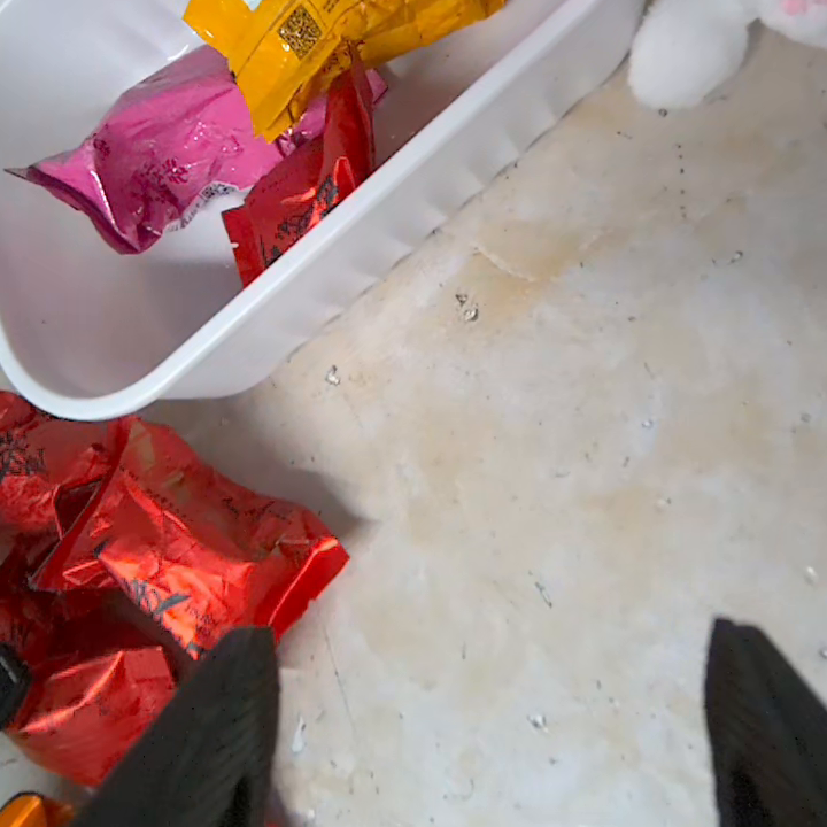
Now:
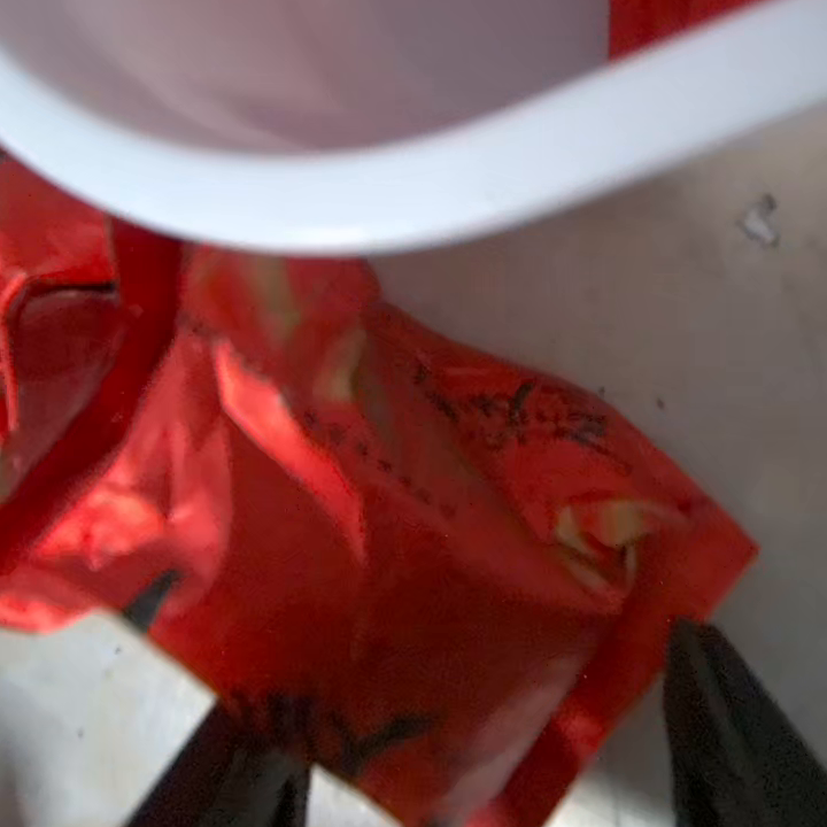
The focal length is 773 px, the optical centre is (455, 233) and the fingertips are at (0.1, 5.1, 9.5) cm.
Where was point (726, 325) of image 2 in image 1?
[329, 419]
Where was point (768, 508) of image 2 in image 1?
[354, 480]
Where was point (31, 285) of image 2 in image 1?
[61, 489]
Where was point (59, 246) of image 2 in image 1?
[70, 471]
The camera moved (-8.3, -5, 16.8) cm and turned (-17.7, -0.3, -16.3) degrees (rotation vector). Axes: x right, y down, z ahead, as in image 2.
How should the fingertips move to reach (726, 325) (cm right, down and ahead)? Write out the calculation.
Same point in image 1: (329, 419)
Lens distortion: small
Corrected for the turn = (329, 419) rotated by (17.7, 0.3, 16.3) degrees = (323, 138)
Disparity in x = 323 - 726 = -403 px
Pixels from centre = 323 - 455 = -132 px
Depth = (focal length * move right - pixels from centre * move ahead) / disparity = (773 * (-8.3) - (-132) * 16.8) / (-403) = (-6415.9 - (-2217.6)) / (-403) = -4198.3 / (-403) = 10.4 cm
Right of the camera = (x - centre x) * depth / focal length = (726 - 455) * 10.4 / 773 = 3.6 cm
Down from the camera = (y - centre y) * depth / focal length = (325 - 233) * 10.4 / 773 = 1.2 cm
Offset = (right, down, depth) - fingertips = (3.6, 1.2, 10.4) - (0.1, 5.1, 9.5) = (3.5, -3.9, 0.9) cm
Would the fingertips close on that exact spot? no
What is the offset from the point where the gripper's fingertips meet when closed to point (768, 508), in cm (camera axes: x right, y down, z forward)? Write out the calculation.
Same point in image 1: (354, 480)
Lens distortion: small
Corrected for the turn = (354, 480) rotated by (17.7, 0.3, 16.3) degrees = (333, 201)
Disparity in x = 333 - 768 = -435 px
Pixels from centre = 333 - 455 = -122 px
Depth = (focal length * move right - pixels from centre * move ahead) / disparity = (773 * (-8.3) - (-122) * 16.8) / (-435) = (-6415.9 - (-2049.6)) / (-435) = -4366.3 / (-435) = 10.0 cm
Right of the camera ≈ 4.0 cm
Down from the camera ≈ 3.3 cm
Offset = (right, down, depth) - fingertips = (4.0, 3.3, 10.0) - (0.1, 5.1, 9.5) = (3.9, -1.8, 0.5) cm
Would the fingertips close on that exact spot? maybe
